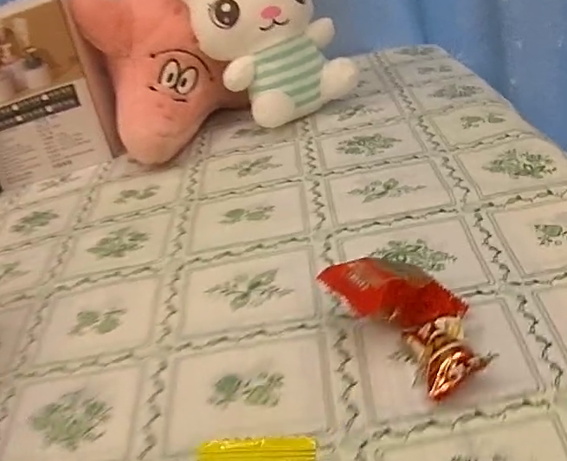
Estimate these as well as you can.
Query: closest to cam between the spot at pixel <492, 210> and the spot at pixel <399, 457>?
Result: The spot at pixel <399, 457>.
Query: What's the camera's distance to the spot at pixel <180, 82>, in m?
Result: 0.616m.
Query: Check whether the distance from the camera to the spot at pixel <335, 339> is below 0.68m. True or false?
Result: True.
Query: Please report how much more distance separates the camera from the spot at pixel <245, 30> than from the spot at pixel <536, 153>. (Unit: m)
Result: 0.110m.
Query: What's the depth to the spot at pixel <450, 188>, in m?
Result: 0.445m.
Query: Could you work out the distance between the spot at pixel <180, 82> and the spot at pixel <335, 339>, in m?
Result: 0.364m.
Query: what's the real distance the spot at pixel <399, 457> to the spot at pixel <536, 153>
(Unit: m)
Result: 0.289m.
